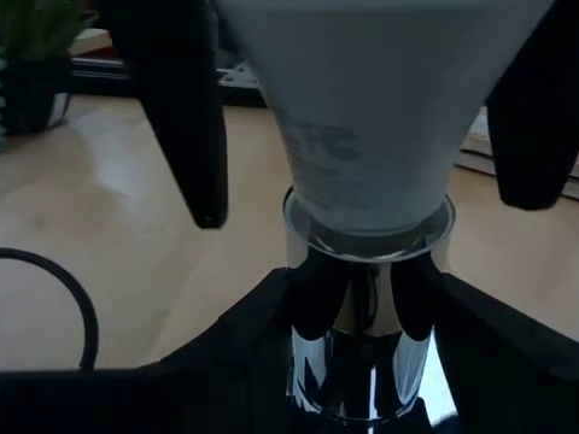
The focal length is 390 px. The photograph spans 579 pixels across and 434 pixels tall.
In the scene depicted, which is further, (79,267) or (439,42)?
(79,267)

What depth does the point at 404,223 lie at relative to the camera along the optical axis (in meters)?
0.081

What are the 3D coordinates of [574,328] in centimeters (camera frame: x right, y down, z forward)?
(12.6, 4.9, 16.0)

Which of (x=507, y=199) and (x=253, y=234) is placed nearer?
(x=507, y=199)

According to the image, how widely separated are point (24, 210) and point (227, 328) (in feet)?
0.708

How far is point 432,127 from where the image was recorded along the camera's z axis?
0.060 metres

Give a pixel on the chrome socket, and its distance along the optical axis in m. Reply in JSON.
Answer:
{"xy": [367, 320], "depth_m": 0.087}

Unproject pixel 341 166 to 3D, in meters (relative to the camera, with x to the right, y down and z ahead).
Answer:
(0.009, -0.009, 0.069)

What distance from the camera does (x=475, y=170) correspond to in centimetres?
30.7

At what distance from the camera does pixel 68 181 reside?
0.887 ft

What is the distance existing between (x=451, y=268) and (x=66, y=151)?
0.289m

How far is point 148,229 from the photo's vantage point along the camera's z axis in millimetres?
222

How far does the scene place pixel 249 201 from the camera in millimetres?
253

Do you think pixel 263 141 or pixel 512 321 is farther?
pixel 263 141

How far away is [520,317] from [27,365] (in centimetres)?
15.8

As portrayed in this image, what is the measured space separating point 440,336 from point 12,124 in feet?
1.137

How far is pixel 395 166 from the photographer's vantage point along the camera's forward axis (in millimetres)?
67

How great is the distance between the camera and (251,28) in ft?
0.176
